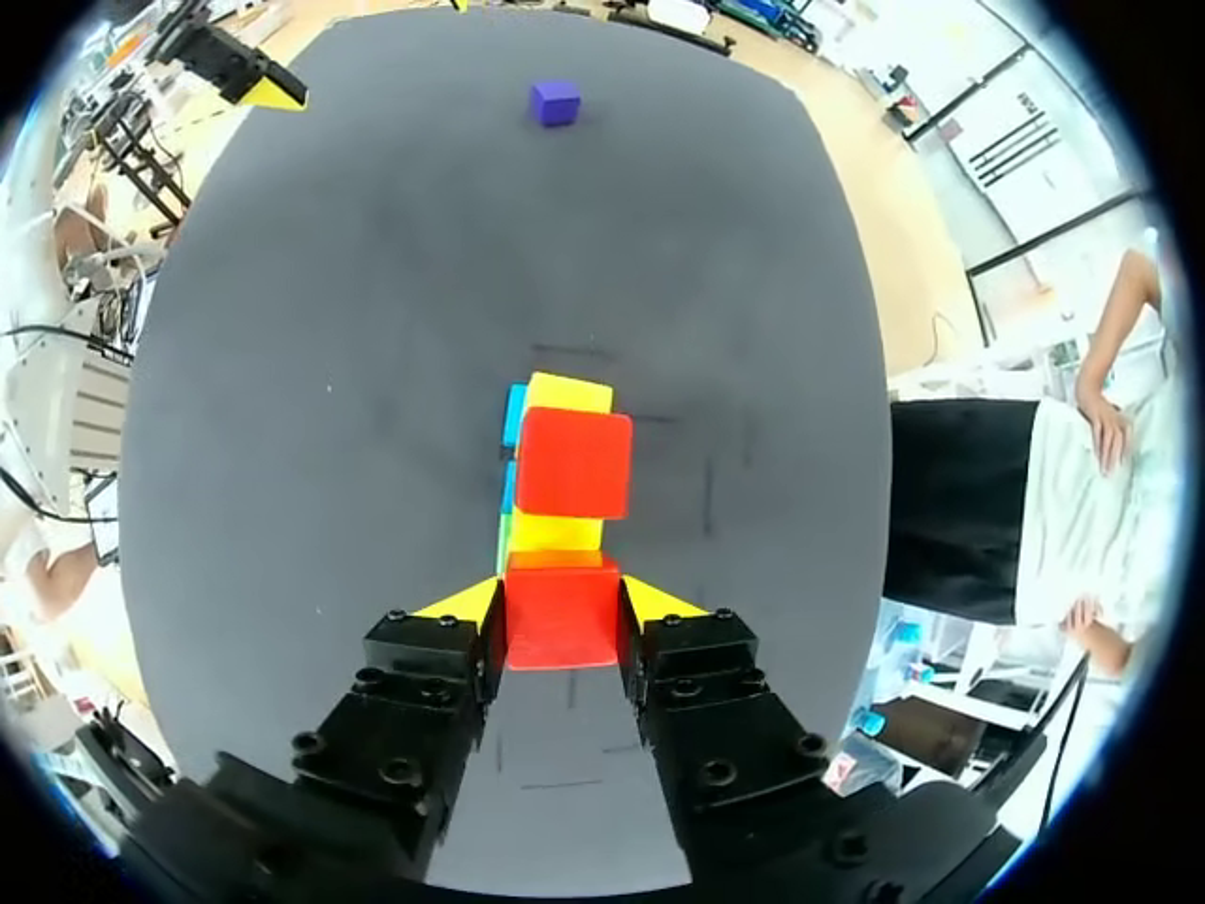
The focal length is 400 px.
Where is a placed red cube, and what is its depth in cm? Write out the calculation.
Position in the image: (575, 464)
Edges: (518, 459), (630, 467)
Size in the image = sqrt((630 - 518)^2 + (467 - 459)^2) = 112 px
Physical size: about 3.2 cm
Depth = focal length * physical size / size in the image = 400 * 3.2 / 112 = 11.4 cm
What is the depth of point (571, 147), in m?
0.254
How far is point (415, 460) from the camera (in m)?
0.212
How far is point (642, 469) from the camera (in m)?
0.238
